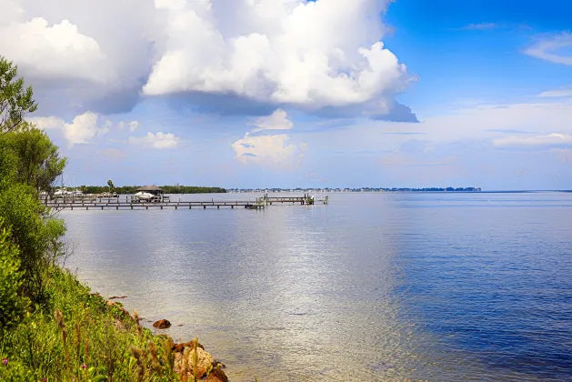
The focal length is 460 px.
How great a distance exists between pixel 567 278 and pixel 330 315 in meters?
20.3

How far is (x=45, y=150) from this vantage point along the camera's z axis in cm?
3559

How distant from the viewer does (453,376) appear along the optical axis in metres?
17.2

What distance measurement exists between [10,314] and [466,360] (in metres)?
16.5

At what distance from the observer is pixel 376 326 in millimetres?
23391

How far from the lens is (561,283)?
107ft

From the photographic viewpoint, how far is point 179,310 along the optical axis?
26.2 metres

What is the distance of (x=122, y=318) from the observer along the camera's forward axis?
2236 centimetres

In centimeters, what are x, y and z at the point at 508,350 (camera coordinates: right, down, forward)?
(956, 685, 1973)

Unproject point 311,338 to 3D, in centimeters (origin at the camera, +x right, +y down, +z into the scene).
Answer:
(119, 693, 2156)

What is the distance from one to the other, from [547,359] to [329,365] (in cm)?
881

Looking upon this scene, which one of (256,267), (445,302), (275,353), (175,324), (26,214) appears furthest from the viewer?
(256,267)

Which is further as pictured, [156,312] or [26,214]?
[156,312]

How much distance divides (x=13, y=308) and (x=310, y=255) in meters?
40.8

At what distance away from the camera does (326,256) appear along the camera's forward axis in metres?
47.4

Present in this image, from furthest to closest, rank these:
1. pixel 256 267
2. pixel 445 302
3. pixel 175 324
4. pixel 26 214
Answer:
pixel 256 267 → pixel 445 302 → pixel 175 324 → pixel 26 214

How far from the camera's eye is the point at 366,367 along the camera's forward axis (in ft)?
59.0

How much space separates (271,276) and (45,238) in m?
19.3

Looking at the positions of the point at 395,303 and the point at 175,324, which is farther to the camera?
the point at 395,303

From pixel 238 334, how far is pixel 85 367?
15.0 m

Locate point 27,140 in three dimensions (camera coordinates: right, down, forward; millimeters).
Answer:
(-19382, -3788, 34500)

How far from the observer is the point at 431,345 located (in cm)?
2052

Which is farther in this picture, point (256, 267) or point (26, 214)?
point (256, 267)
